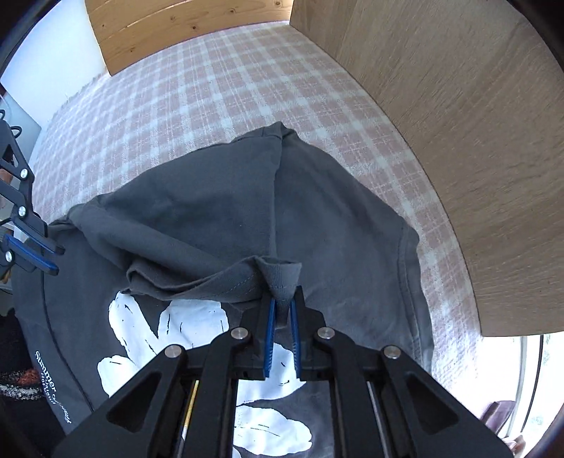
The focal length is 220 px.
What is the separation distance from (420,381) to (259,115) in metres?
0.250

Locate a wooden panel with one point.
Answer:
[475,140]

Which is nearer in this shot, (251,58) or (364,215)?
(364,215)

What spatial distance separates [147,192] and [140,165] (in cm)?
8.8

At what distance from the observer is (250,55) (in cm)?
25.9

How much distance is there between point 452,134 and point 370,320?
0.546 ft

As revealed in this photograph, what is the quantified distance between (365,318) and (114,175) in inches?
11.78

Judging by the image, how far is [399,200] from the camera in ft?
0.579

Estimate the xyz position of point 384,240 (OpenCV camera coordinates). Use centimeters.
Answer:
(7.7, 0.4, 15.3)

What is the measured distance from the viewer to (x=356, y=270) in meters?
0.146

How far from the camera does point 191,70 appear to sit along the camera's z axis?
26.0 cm

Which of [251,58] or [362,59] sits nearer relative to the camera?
[362,59]

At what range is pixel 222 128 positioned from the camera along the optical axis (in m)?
0.206

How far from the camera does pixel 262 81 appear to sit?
9.05 inches

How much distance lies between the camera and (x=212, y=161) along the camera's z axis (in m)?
0.155

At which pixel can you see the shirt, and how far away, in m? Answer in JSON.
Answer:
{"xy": [211, 197], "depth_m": 0.145}

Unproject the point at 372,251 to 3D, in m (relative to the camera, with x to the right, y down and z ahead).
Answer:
(0.066, 0.012, 0.150)

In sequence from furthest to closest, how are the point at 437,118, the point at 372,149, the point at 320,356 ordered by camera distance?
the point at 372,149
the point at 437,118
the point at 320,356

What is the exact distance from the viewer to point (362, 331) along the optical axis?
13.6cm
